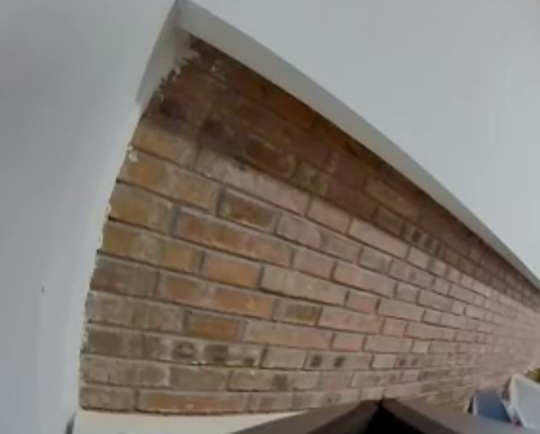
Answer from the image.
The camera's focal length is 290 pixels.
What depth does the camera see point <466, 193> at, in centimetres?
62.8 cm or so.

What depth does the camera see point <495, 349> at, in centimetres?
114.0 cm or so.

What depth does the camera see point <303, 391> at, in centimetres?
65.3 cm or so.

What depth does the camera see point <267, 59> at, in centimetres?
44.1 cm or so.

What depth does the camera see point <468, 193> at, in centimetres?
63.3 cm or so.

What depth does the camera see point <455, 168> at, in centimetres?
59.9 cm or so.

